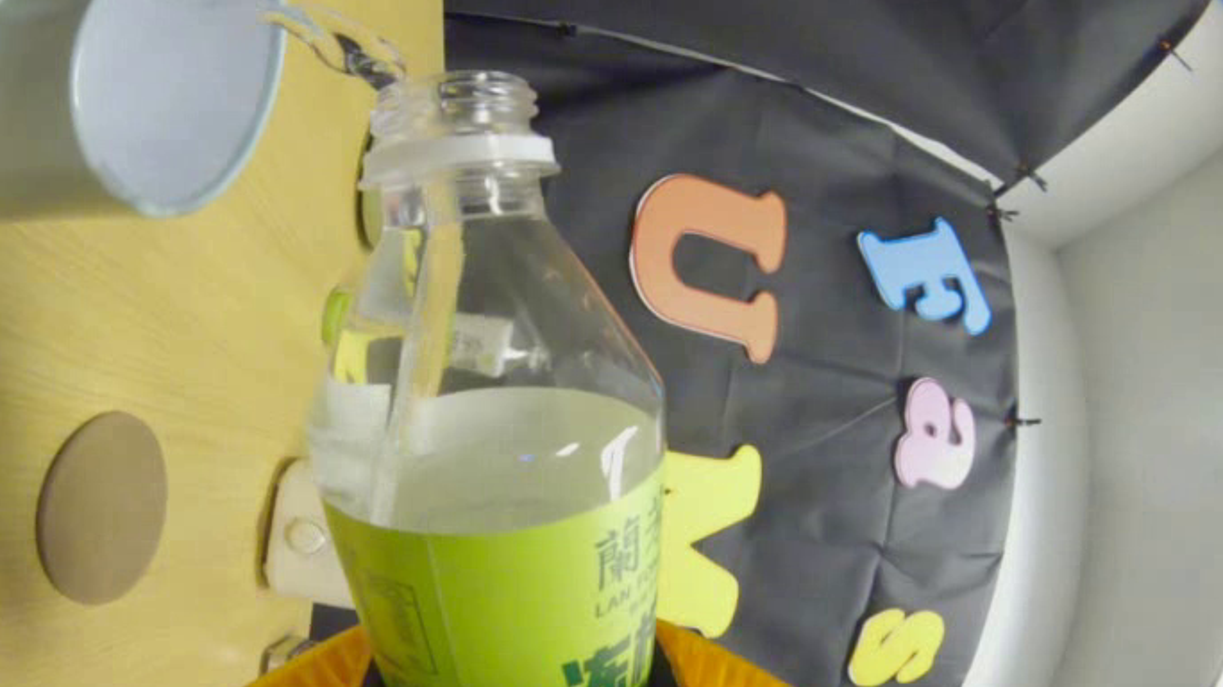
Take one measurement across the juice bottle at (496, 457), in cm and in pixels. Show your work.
Physical span ≈ 5.7 cm
Opposite edges: (312, 457), (662, 457)
Span in pixels = 662 − 312 = 350 px
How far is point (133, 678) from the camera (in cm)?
22.0
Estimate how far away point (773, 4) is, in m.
0.722
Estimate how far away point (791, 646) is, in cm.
80.6
